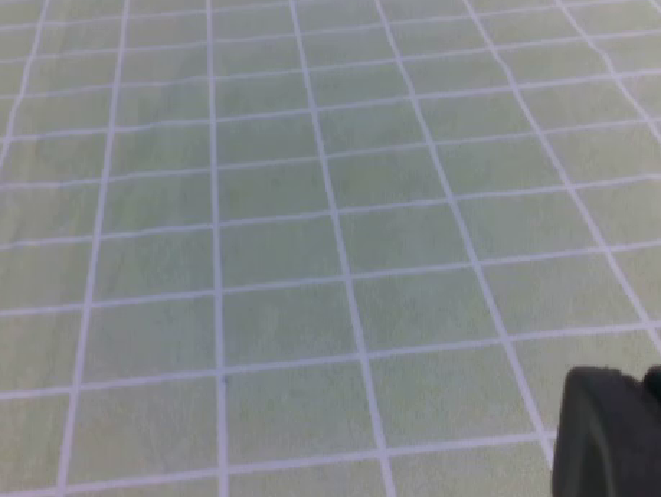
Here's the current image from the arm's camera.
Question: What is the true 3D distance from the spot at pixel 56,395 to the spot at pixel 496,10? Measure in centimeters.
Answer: That's roughly 31.9 cm.

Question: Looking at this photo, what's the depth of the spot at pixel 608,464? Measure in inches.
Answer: Roughly 3.5 in.

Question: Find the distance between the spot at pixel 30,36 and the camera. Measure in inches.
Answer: Estimated at 18.8 in.

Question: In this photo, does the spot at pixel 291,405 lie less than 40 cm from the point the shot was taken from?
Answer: Yes

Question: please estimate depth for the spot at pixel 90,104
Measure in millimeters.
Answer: Around 422 mm.

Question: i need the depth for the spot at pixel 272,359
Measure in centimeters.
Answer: It's about 29.3 cm away.

